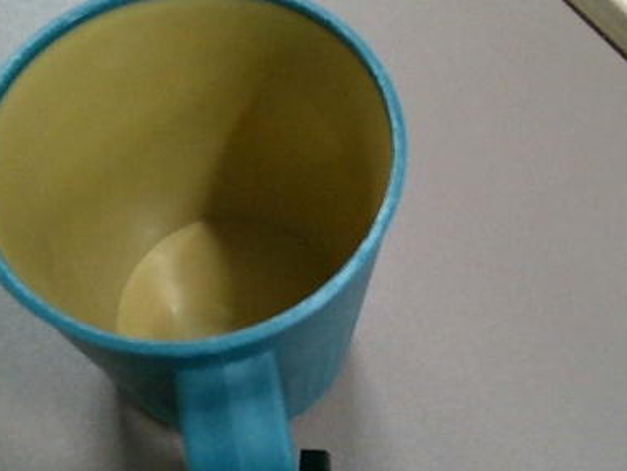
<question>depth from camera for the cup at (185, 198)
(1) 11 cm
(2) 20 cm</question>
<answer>2</answer>
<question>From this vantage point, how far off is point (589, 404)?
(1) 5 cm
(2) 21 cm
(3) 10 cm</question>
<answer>2</answer>
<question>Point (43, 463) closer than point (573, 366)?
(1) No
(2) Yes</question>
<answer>2</answer>
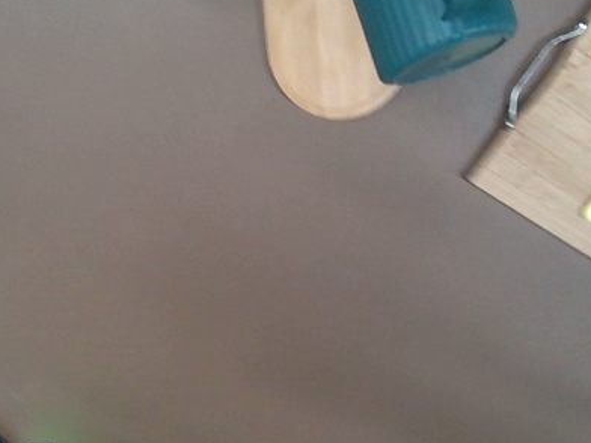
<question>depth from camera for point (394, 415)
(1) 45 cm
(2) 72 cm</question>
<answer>2</answer>
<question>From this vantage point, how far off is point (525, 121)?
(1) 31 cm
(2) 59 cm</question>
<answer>2</answer>
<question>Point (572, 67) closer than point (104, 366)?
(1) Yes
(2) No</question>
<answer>1</answer>
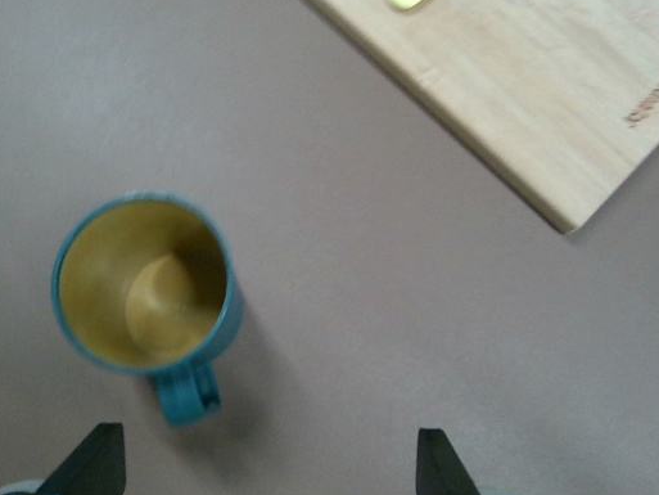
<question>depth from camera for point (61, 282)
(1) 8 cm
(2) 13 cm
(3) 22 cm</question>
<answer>3</answer>
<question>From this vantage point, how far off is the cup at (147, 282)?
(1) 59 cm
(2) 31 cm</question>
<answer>2</answer>
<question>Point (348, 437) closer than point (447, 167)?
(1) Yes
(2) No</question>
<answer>1</answer>
